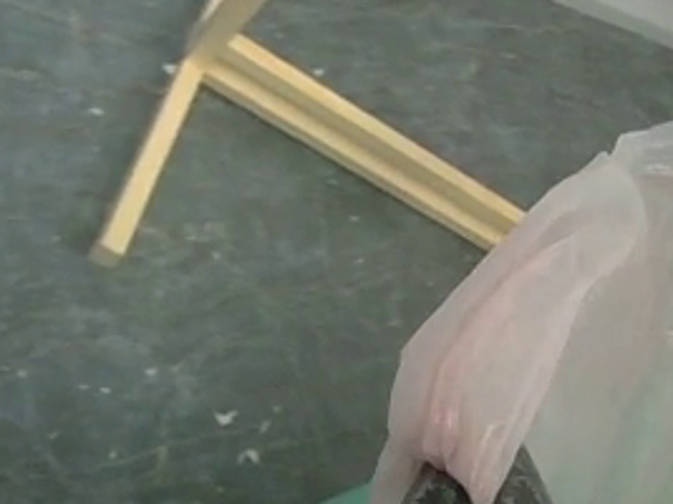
- camera-to-spot at column 144, row 215 distance (mm): 608
- estimated depth of the spot at column 228, row 44 (mm): 612
- the spot at column 331, row 64 camera depth (mm): 708
- the spot at column 250, row 270 distance from lens (mm): 628
- viewer distance to the spot at column 417, row 16 (mm): 761
- depth to the spot at column 442, row 255 (mm): 699
- the spot at column 386, row 394 camera range (mm): 644
